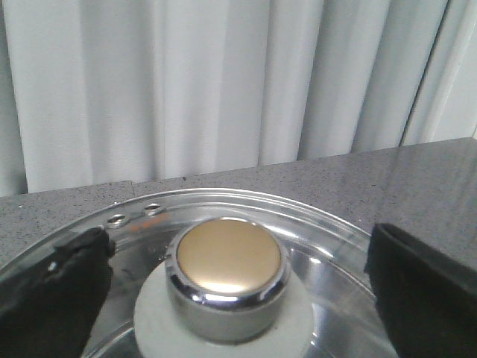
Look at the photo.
Give me the width of the chrome-topped knob, please. I need it in centimetres.
around 4.1 cm
How much distance separates the camera from the chrome-topped knob in centimetres?
around 12.5 cm
